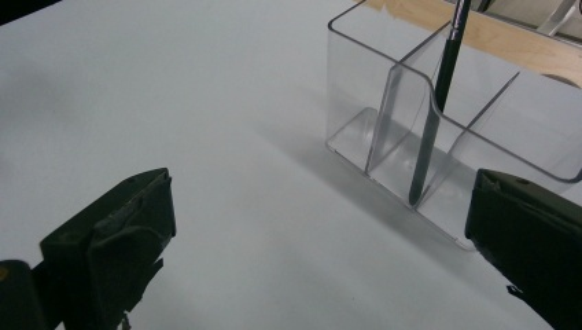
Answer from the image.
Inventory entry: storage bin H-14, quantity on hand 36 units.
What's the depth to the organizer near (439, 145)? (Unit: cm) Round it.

15 centimetres.

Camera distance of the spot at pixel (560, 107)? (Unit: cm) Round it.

24 centimetres.

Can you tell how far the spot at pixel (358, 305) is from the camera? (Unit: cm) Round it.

17 centimetres.

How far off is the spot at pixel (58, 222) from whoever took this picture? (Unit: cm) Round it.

22 centimetres.

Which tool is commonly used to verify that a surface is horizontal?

A spirit level

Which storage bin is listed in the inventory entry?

H-14

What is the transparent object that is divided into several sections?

It is a clear plastic desk organizer.

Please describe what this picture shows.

The picture shows a clear, compartmented holder containing a slender dark pen-like item on a pale surface, with two dark gripper fingers in the foreground.

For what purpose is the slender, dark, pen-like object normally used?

Writing or drawing

